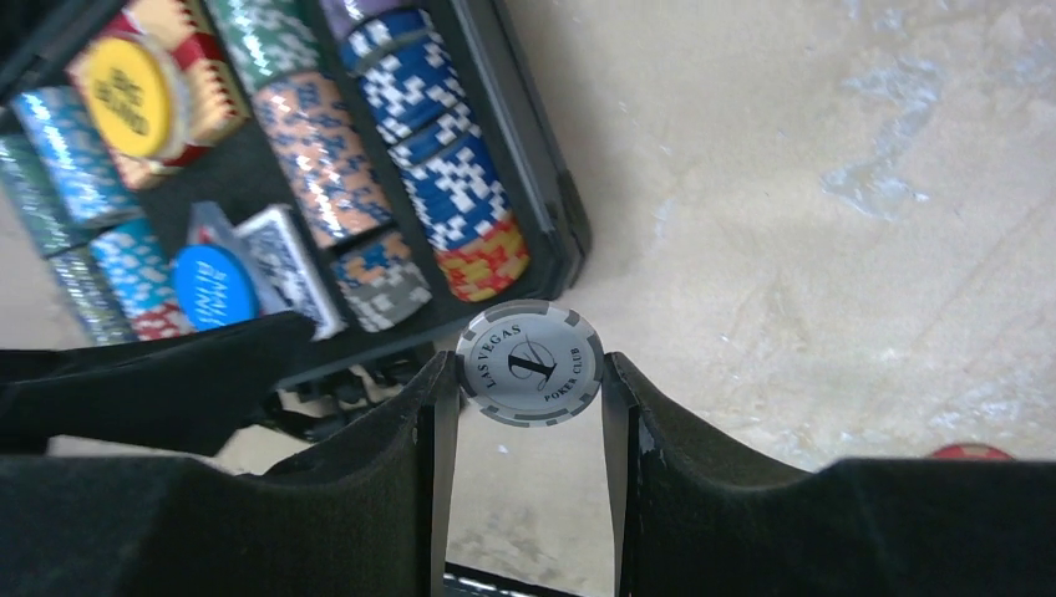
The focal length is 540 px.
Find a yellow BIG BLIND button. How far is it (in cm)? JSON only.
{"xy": [130, 90], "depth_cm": 23.7}
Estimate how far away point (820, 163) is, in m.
0.217
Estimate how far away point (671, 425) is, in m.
0.092
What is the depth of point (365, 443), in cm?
8.4
